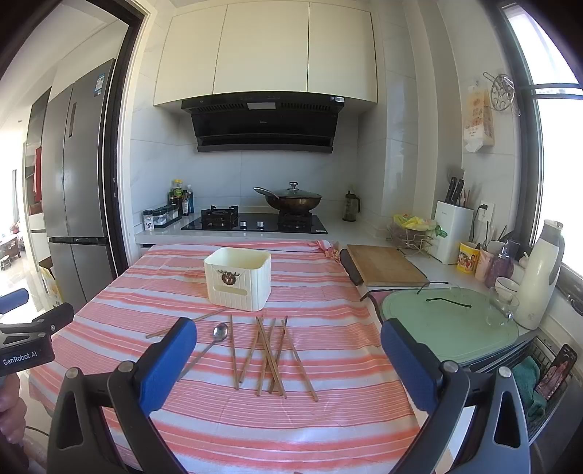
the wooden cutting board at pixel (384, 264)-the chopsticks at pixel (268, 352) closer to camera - The chopsticks.
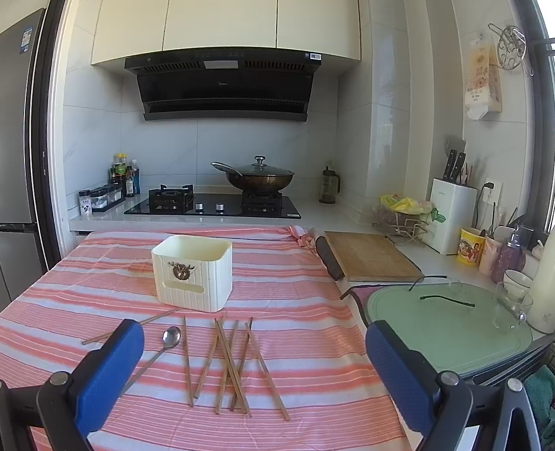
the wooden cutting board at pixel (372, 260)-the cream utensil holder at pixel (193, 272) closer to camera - The cream utensil holder.
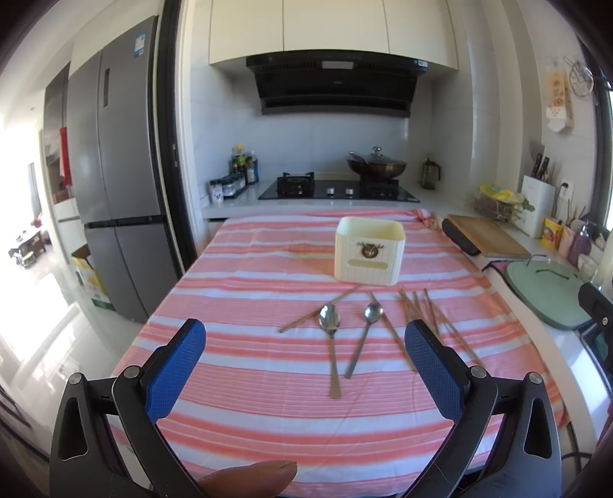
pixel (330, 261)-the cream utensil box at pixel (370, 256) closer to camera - The cream utensil box at pixel (370, 256).
